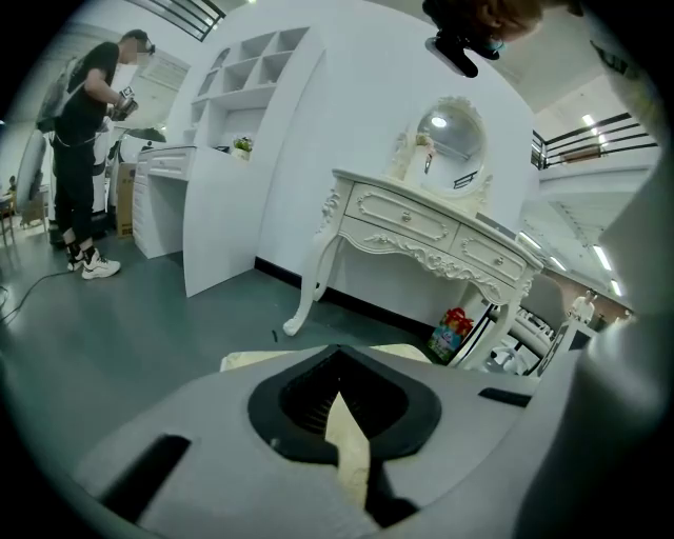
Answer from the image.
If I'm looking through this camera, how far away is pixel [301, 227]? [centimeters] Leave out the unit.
103.2

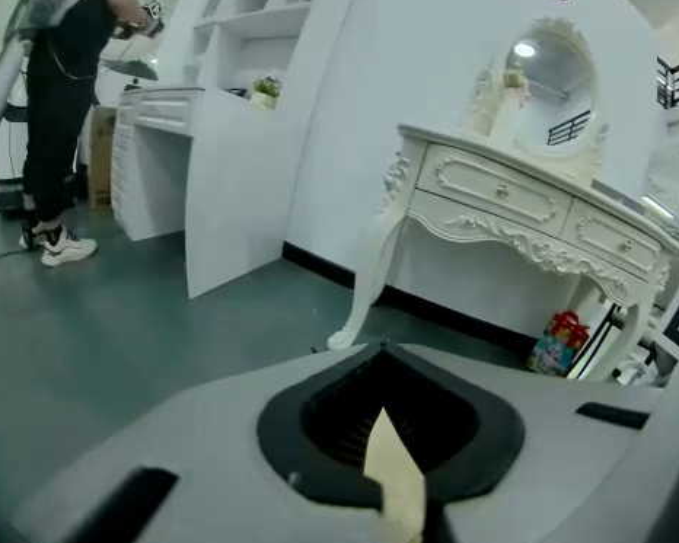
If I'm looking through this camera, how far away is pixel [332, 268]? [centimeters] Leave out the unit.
117.7

